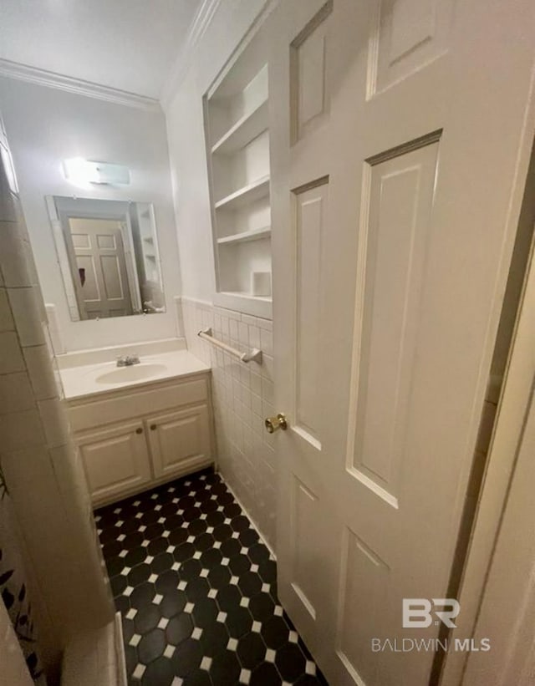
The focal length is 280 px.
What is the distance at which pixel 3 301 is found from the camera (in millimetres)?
699

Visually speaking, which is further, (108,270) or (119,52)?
(108,270)

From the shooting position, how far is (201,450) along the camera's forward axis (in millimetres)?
1915

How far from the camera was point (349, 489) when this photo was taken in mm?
699

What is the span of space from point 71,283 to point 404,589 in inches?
83.4

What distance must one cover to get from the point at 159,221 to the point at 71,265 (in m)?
0.62

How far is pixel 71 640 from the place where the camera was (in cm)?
95

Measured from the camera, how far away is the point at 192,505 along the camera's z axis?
1729 mm

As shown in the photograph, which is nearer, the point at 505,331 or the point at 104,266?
the point at 505,331

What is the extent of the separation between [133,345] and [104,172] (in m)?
1.09

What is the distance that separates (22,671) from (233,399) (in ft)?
3.64

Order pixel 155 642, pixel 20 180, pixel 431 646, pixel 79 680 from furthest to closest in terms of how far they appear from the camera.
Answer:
pixel 20 180 > pixel 155 642 > pixel 79 680 > pixel 431 646

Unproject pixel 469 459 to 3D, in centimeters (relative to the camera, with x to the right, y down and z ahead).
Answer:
(32, 18, 45)

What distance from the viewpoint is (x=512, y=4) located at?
1.04 ft

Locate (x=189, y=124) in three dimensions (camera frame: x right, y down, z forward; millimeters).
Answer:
(-420, -1171, 1510)

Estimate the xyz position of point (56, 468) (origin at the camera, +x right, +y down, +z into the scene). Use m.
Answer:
(-0.62, 0.37, 0.83)

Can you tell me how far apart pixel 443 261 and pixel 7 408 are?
1.05 meters

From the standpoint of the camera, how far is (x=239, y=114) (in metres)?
1.29

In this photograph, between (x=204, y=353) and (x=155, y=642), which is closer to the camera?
(x=155, y=642)

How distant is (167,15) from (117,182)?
0.88m

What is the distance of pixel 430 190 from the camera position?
44 cm

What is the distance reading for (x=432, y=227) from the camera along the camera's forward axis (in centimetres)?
44

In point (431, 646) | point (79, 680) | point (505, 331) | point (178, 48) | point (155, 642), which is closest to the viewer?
point (505, 331)
